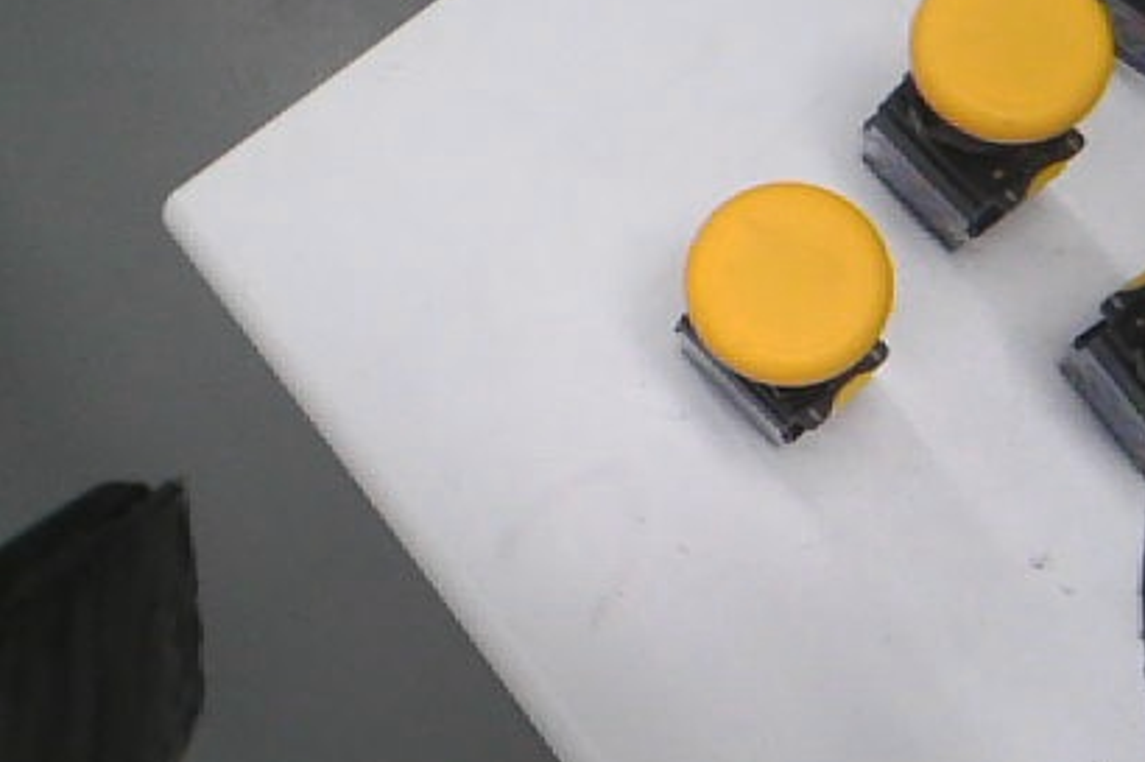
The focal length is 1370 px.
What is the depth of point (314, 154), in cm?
33.6
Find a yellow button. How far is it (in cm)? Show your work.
Position in the image: (788, 263)
Endpoints: (685, 284), (892, 284)
Size in the image = 892 - 685 = 207 px
Physical size ≈ 3.7 cm
Distance = focal length × physical size / size in the image = 1370 × 3.7 / 207 = 24.5 cm
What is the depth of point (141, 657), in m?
0.091
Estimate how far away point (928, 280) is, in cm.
32.3
